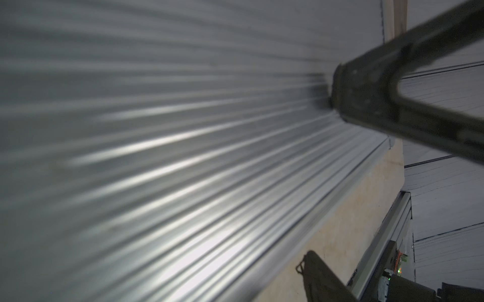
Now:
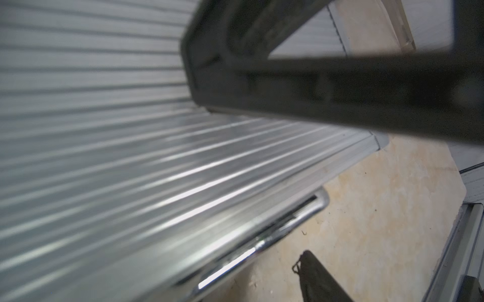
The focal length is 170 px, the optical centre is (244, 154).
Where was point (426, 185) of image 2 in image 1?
[384, 173]
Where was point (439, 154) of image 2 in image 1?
[396, 151]
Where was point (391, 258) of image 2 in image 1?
[353, 223]
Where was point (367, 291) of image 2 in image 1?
[336, 244]
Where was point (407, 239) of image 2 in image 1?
[365, 211]
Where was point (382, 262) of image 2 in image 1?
[347, 226]
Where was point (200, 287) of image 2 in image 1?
moved
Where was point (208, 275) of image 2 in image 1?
moved
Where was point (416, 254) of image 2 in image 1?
[367, 223]
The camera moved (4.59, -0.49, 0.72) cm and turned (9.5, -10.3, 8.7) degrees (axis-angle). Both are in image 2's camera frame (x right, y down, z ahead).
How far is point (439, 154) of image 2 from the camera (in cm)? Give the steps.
Match in image 1: (396, 151)
Lens distortion: small
Corrected for the turn = (396, 151) rotated by (-9.5, 10.3, -8.7) degrees = (462, 151)
Disparity in x = 462 - 439 = 23 px
Pixels from centre = 462 - 244 = 218 px
Depth = (focal length * move right - pixels from centre * move ahead) / disparity = (170 * 4.59 - 218 * 0.72) / 23 = (780.3 - 156.96) / 23 = 623.34 / 23 = 27.1 cm
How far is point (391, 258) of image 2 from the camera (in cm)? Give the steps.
Match in image 1: (353, 223)
Lens distortion: small, but non-square pixels can throw off triangulation
Depth by eye: about 17.4 cm
